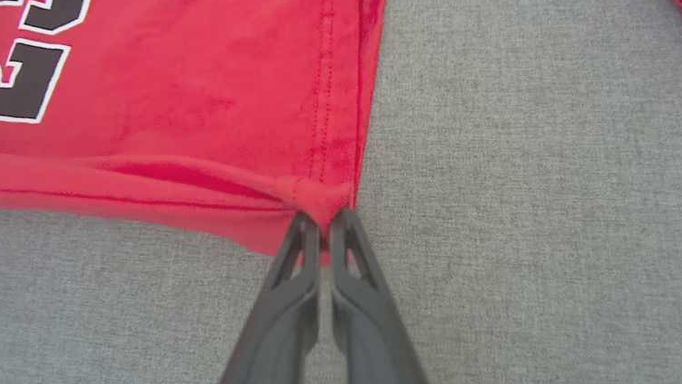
distance from camera to the point at (21,336)?
The camera is separated from the point at (21,336) by 16.9 cm.
Tell me the distance between the point at (501,14) and the garment near (196,32).
The actual distance between the point at (501,14) and the garment near (196,32) is close to 13.3 cm.
Tell me the distance from the camera to the garment near (196,32).
Relative to the camera, the garment near (196,32) sits at a depth of 19.7 cm.
How far is the point at (501,14) from where the picture was taken?
The estimated depth of the point at (501,14) from the camera is 18.2 cm.
Please give distance of the point at (21,336) from the point at (225,187).
Taking depth into account, the point at (21,336) and the point at (225,187) are 10.3 cm apart.
What's the camera depth reading for the point at (347,170)?
The point at (347,170) appears at a camera distance of 16.4 cm.
Compared with the point at (497,356), is the point at (584,69) closer to the camera? Answer yes or no.
no
Do you think the point at (225,187) or the point at (314,120) is closer to the camera?
Of the point at (225,187) and the point at (314,120), nearest the camera position is the point at (225,187).
